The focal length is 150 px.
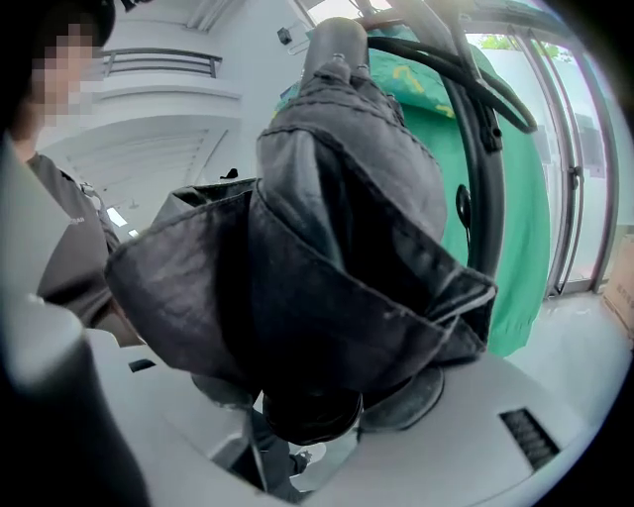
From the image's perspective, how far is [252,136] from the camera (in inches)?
52.83

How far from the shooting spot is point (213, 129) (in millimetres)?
1430

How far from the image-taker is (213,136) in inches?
60.89

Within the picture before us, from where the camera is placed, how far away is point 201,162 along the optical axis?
6.374 feet

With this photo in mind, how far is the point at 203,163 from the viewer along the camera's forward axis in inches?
76.49

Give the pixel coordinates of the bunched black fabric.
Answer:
[337, 257]
